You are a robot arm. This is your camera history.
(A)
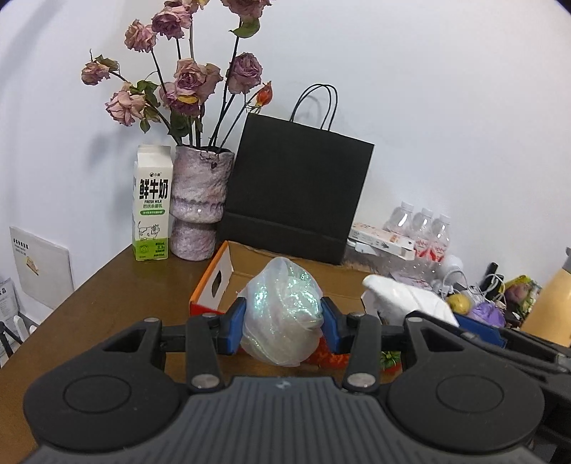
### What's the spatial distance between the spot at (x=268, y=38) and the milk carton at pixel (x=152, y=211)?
The distance is about 46.9 cm.

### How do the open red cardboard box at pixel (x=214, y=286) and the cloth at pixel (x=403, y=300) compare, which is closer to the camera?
The cloth sits closer.

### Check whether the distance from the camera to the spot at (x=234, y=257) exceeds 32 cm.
yes

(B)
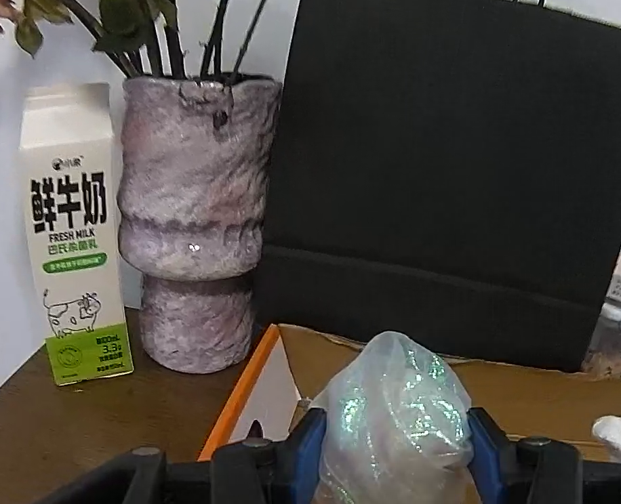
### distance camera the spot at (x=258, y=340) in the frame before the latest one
Looks like 13.4 cm.

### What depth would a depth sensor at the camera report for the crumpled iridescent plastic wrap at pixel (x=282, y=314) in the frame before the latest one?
Maybe 13.4 cm.

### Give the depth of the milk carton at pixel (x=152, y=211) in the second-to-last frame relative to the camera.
The depth is 47.8 cm.

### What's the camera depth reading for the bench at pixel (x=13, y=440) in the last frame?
Roughly 31.5 cm from the viewpoint.

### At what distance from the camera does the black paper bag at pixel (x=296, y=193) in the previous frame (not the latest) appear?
Its depth is about 50.8 cm.

